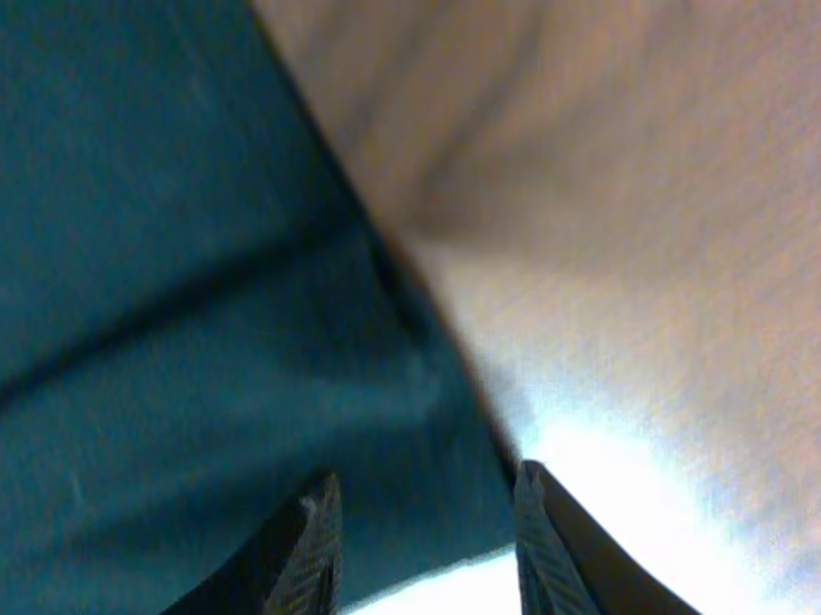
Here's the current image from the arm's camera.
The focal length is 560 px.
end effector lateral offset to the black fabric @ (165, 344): Left by 7 centimetres
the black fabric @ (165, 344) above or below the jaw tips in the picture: Above
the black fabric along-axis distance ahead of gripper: 6 centimetres
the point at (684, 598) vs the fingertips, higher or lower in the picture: Lower
